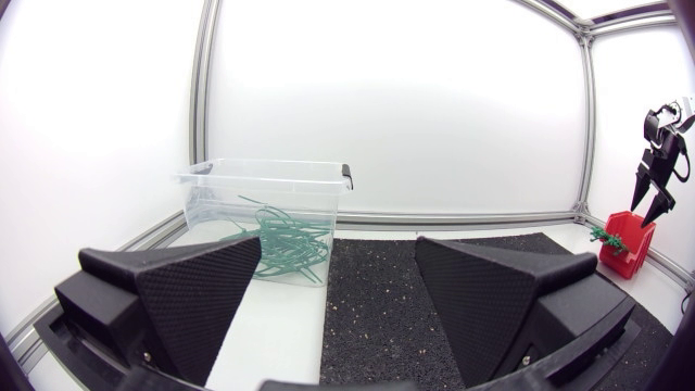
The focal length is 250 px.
Give the range difference of the surface at <200, 104> relative to the surface at <270, 356>.
Looks like 33.0 cm.
Give the range difference of the surface at <412, 216> relative to the surface at <261, 175>.
Looks like 12.0 cm.
Give the range difference of the surface at <515, 80> relative to the surface at <161, 226>.
Looks like 12.7 cm.
Depth estimate for the surface at <168, 59>, please.
I'd say 41.5 cm.
How far apart are the surface at <261, 175> and the surface at <200, 104> in real space, point to point?
Approximately 27.5 cm.
